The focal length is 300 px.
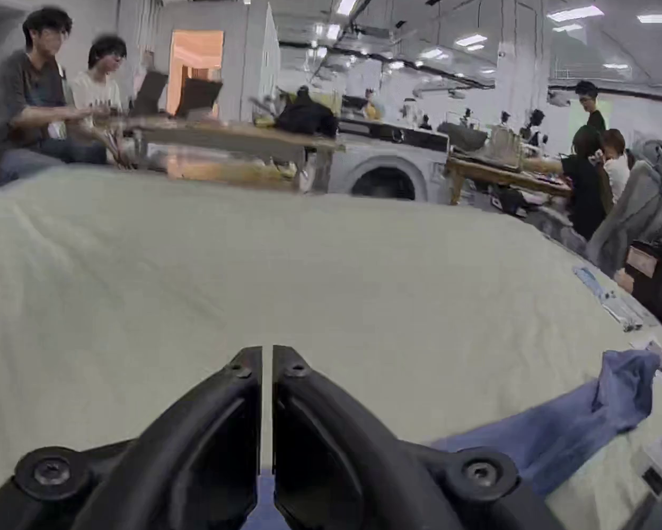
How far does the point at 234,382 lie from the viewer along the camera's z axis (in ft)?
0.281

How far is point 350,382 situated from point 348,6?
25.042ft

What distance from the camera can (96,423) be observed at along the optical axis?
190 mm

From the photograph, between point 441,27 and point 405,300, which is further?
point 441,27

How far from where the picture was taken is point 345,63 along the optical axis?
6824 mm

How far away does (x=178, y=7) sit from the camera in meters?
3.867

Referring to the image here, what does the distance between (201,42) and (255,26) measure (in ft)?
3.807

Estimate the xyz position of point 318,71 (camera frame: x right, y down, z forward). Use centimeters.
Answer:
(-12.6, -493.5, 673.8)

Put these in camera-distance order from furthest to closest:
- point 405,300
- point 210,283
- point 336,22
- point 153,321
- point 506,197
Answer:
1. point 336,22
2. point 506,197
3. point 405,300
4. point 210,283
5. point 153,321

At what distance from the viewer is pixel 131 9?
3.241 meters

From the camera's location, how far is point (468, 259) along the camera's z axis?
715 mm

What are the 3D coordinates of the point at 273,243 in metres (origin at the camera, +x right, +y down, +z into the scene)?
(-0.112, -0.041, 0.587)

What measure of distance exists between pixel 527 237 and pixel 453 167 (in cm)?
59.8

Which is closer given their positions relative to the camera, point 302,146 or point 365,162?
point 302,146

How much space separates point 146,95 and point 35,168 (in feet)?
1.842

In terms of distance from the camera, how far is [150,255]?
1.423 ft

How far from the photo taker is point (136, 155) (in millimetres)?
1174

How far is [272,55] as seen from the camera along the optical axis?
5.761m

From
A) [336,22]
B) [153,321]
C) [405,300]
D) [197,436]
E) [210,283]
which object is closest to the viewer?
[197,436]

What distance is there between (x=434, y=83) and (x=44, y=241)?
9.185m

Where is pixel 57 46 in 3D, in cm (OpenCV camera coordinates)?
(-115.2, -93.1, 67.2)

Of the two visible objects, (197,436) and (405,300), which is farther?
(405,300)

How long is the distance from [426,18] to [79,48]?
865.0 cm
